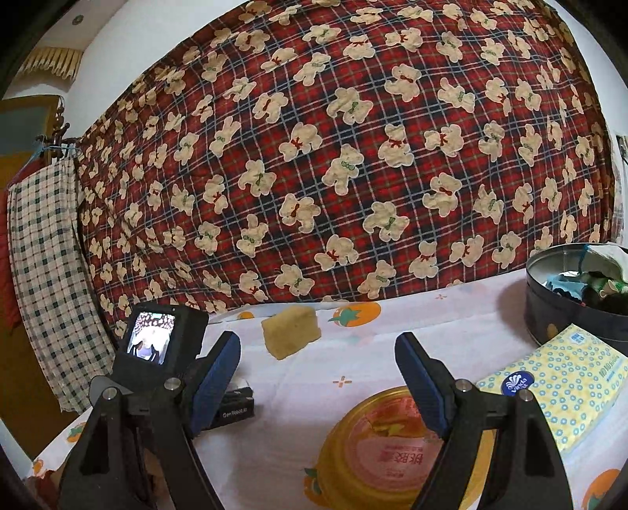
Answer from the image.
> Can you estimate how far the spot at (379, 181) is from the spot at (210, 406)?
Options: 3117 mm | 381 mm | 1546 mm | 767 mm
381 mm
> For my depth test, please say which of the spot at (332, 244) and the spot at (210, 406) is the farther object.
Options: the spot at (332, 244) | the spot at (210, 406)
the spot at (332, 244)
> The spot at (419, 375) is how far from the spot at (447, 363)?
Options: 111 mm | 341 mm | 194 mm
194 mm
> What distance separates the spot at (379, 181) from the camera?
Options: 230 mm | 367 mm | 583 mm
367 mm
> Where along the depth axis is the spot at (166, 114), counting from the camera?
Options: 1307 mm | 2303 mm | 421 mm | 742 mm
421 mm
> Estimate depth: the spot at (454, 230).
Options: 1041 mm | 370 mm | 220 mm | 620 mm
370 mm
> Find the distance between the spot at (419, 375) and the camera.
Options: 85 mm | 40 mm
85 mm
